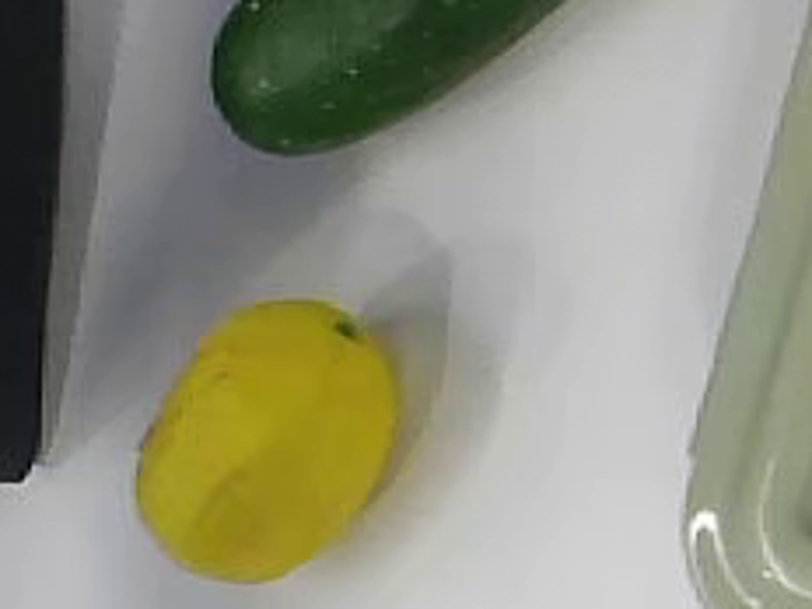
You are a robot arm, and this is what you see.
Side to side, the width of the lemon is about 0.048 metres.
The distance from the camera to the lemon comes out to 0.357 metres.
